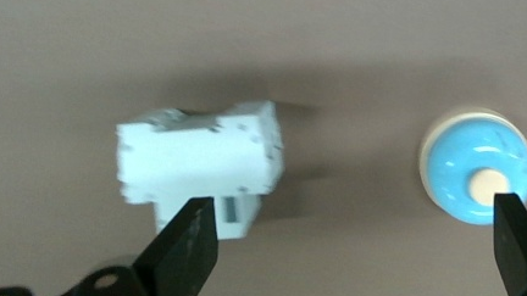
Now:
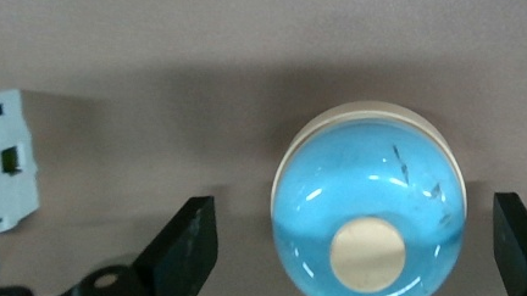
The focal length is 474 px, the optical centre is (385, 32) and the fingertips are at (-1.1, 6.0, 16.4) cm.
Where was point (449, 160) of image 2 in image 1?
[524, 140]
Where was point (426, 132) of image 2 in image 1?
[509, 124]
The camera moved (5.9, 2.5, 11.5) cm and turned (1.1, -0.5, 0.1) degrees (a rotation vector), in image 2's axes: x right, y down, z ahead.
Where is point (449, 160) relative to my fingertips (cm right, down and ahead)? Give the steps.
In image 1: (524, 140)
Lens distortion: small
Corrected for the turn = (524, 140) rotated by (-1.1, 0.5, -0.1) degrees = (529, 150)
Parallax in x = 529 - 449 = 80 px
Pixels from centre = 529 - 385 = 144 px
Depth = (focal length · move right - pixels from centre · move ahead) / parallax = (474 · 5.9 - 144 · 11.5) / 80 = (2796.6 - 1656) / 80 = 1140.6 / 80 = 14.3 cm
Right of the camera = (x - centre x) · depth / focal length = (449 - 385) · 14.3 / 474 = 1.9 cm
Down from the camera = (y - centre y) · depth / focal length = (160 - 32) · 14.3 / 474 = 3.9 cm
Offset = (right, down, depth) - fingertips = (1.9, 3.9, 14.3) - (-1.1, 6.0, 16.4) = (3.0, -2.1, -2.1) cm
Between the fingers? no
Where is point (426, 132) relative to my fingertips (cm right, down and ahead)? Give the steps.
In image 1: (509, 124)
Lens distortion: small
Corrected for the turn = (509, 124) rotated by (-1.1, 0.5, -0.1) degrees = (514, 133)
Parallax in x = 514 - 426 = 88 px
Pixels from centre = 514 - 385 = 129 px
Depth = (focal length · move right - pixels from centre · move ahead) / parallax = (474 · 5.9 - 129 · 11.5) / 88 = (2796.6 - 1483.5) / 88 = 1313.1 / 88 = 14.9 cm
Right of the camera = (x - centre x) · depth / focal length = (426 - 385) · 14.9 / 474 = 1.3 cm
Down from the camera = (y - centre y) · depth / focal length = (132 - 32) · 14.9 / 474 = 3.1 cm
Offset = (right, down, depth) - fingertips = (1.3, 3.1, 14.9) - (-1.1, 6.0, 16.4) = (2.4, -2.9, -1.5) cm
Between the fingers? no
